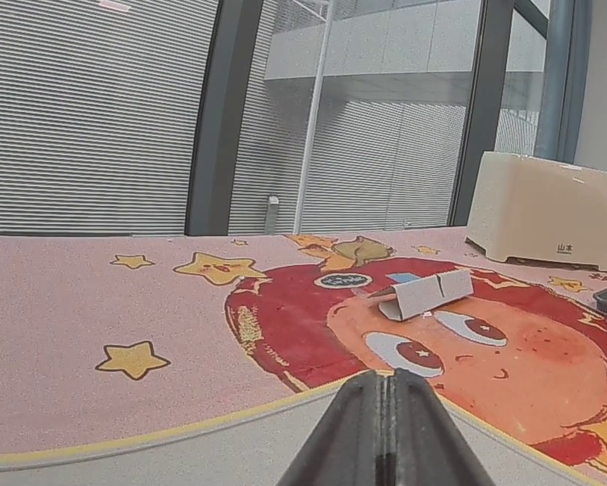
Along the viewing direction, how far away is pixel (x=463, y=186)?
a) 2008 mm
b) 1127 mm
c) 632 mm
a) 2008 mm
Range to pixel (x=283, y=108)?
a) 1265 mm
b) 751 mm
a) 1265 mm
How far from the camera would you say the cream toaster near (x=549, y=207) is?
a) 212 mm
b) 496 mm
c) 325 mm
b) 496 mm
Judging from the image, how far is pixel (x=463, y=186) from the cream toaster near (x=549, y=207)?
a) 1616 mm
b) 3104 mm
a) 1616 mm
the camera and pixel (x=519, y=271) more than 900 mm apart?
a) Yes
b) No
b) No
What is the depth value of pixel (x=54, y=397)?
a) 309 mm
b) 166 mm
b) 166 mm
